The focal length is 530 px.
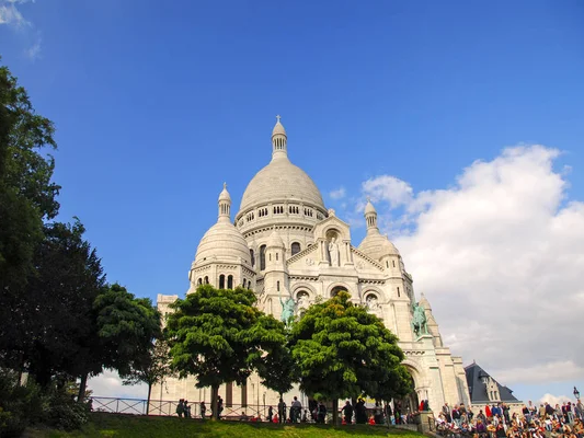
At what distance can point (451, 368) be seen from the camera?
49080 mm

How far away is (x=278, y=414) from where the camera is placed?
3208cm

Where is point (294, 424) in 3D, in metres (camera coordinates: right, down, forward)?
(0.12, 11.17, 28.72)

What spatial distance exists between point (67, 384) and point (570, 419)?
3000 centimetres

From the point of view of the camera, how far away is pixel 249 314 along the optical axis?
1223 inches

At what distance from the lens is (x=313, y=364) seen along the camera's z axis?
2989 cm

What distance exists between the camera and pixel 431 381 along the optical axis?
45906 millimetres

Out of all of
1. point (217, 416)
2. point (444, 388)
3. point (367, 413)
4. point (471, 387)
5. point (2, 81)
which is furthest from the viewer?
point (471, 387)

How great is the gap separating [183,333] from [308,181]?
4882cm

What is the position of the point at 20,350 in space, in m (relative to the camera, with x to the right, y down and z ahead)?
(-13.70, 6.66, 26.40)

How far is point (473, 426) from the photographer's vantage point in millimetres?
29730

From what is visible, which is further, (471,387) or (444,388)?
(471,387)

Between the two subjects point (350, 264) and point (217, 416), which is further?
point (350, 264)

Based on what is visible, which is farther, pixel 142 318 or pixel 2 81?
pixel 142 318

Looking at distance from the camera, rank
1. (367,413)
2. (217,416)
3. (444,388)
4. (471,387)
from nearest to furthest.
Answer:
1. (217,416)
2. (367,413)
3. (444,388)
4. (471,387)

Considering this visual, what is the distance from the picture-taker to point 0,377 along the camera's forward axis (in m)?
19.9

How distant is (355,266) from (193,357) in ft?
92.2

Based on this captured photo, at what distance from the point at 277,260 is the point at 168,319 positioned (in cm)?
2100

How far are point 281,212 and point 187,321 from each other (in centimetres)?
4075

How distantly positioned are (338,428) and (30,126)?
22.3m

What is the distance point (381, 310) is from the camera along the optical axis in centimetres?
5223

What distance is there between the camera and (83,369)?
27638mm

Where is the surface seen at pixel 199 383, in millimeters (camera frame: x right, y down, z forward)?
(-5104, 9147, 29211)
